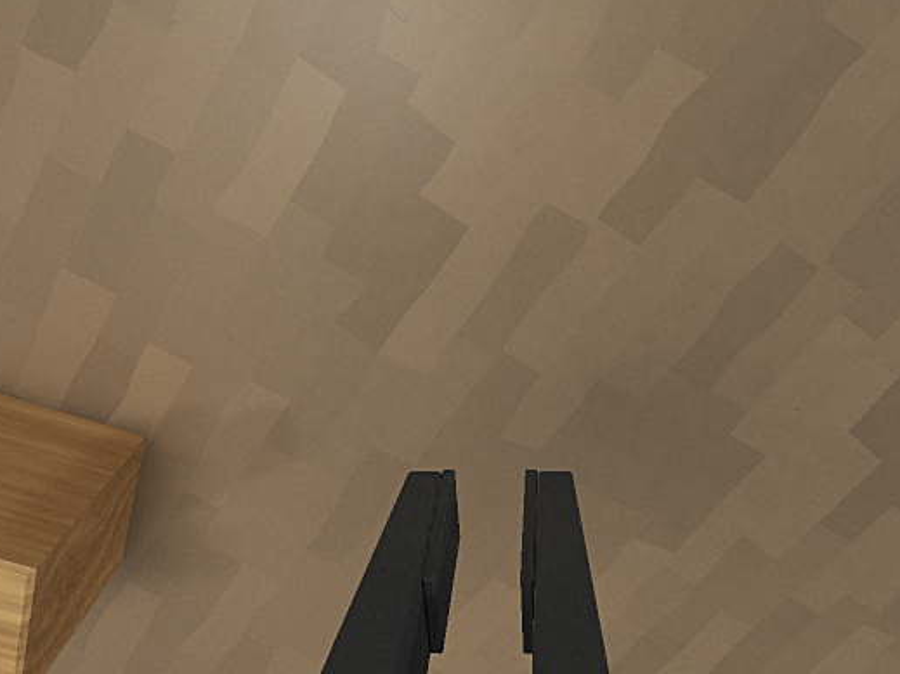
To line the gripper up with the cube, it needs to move nine centimetres to the left.
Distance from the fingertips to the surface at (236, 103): nine centimetres.
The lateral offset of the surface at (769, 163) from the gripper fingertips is five centimetres to the right.
